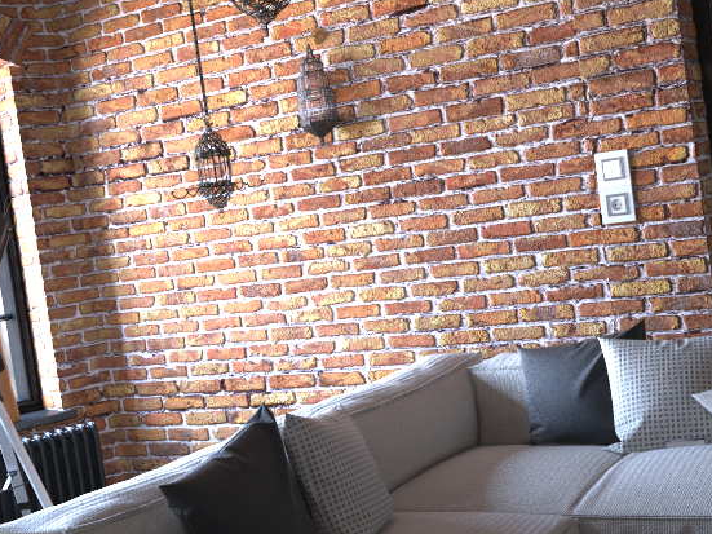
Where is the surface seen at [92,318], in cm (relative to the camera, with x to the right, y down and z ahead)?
(-124, 24, 551)

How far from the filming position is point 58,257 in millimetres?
5423

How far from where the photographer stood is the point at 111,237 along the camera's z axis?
5.42m

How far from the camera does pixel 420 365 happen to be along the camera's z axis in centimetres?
412

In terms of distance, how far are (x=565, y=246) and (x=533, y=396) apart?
67 centimetres

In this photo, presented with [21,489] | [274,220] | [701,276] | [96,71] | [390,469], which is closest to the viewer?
[390,469]

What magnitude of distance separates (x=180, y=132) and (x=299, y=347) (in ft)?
3.59

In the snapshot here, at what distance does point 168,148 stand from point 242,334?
89 centimetres

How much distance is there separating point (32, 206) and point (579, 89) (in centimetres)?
264

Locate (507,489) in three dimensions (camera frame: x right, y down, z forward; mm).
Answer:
(438, 643, 3301)

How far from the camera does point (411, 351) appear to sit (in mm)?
4607

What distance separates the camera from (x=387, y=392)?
3759 mm

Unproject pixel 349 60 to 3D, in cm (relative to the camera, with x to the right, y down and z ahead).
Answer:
(-2, -83, 460)

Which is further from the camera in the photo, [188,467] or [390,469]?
[390,469]

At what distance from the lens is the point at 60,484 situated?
5112mm

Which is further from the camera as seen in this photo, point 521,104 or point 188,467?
point 521,104

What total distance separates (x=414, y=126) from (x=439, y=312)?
0.74 metres

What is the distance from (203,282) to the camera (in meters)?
5.15

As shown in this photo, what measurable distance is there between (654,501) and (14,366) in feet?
11.7

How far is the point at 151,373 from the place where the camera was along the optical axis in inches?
212

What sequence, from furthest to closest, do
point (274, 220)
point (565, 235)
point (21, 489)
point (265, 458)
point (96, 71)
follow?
point (96, 71), point (274, 220), point (21, 489), point (565, 235), point (265, 458)

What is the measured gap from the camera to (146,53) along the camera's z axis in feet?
17.0

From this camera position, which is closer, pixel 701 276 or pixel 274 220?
pixel 701 276
